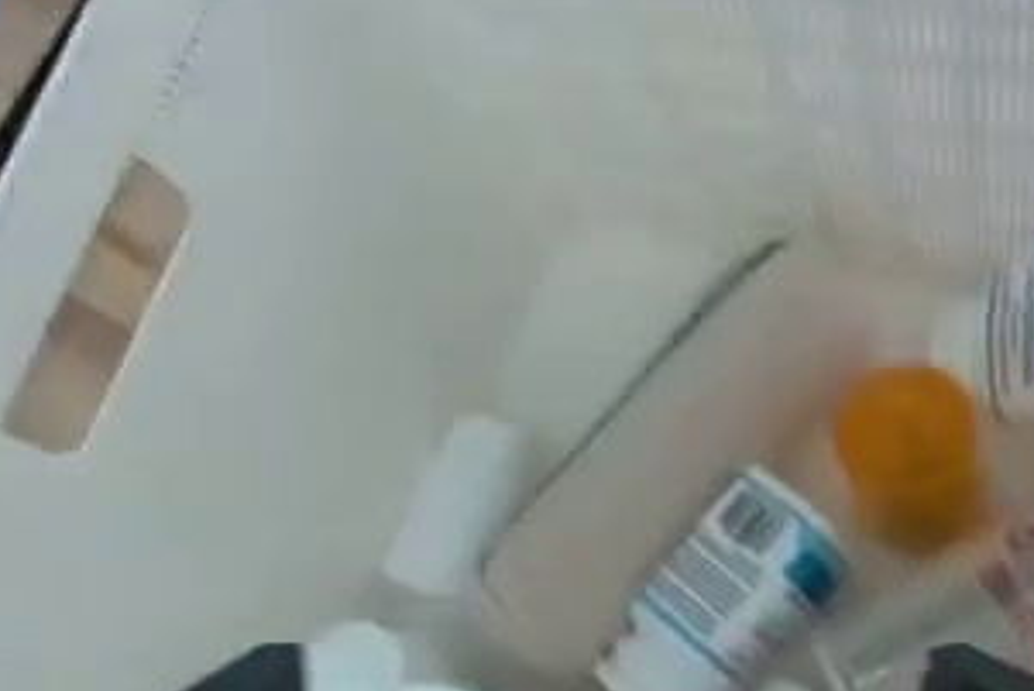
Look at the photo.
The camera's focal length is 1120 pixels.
Determine the physical width of the orange container.
=> about 1.6 in
In the actual world, the orange container at pixel (908, 448) is how far from the blue-labelled white bottle at pixel (726, 589)?
=> about 2.6 in
What is the length of the orange container at its widest or tallest, whichever is longer?
=> about 2.3 in
